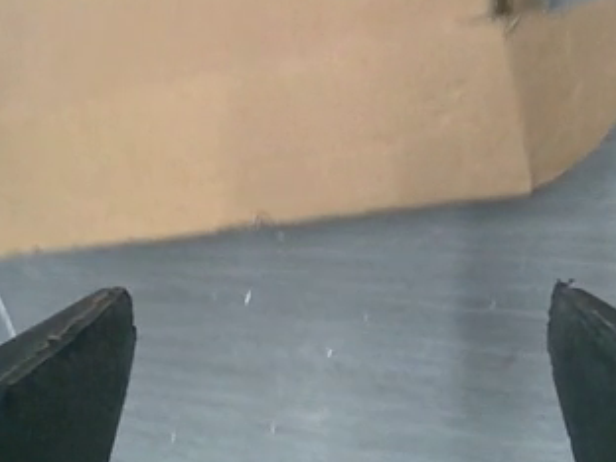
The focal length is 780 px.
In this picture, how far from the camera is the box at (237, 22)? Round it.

12 in.

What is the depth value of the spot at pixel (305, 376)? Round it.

14 in.

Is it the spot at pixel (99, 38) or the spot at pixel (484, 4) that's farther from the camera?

The spot at pixel (99, 38).

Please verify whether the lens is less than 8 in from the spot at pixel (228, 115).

No.

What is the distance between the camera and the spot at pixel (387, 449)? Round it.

13 in.

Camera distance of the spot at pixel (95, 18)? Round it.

13 in.

